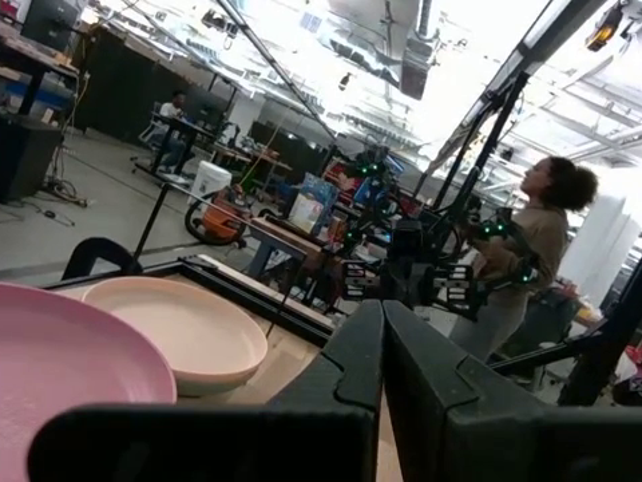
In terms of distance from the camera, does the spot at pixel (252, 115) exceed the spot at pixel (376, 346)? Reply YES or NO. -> YES
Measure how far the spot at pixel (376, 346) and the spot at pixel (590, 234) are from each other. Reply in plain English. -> The distance is about 16.9 ft.
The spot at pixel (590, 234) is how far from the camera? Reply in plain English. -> Depth: 14.4 ft.
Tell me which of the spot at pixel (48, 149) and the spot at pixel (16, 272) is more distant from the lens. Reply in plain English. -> Looks like the spot at pixel (48, 149).
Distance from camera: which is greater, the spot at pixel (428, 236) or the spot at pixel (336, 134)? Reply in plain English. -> Farther: the spot at pixel (336, 134)
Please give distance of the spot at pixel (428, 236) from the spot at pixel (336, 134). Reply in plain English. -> Somewhere around 16.4 ft.
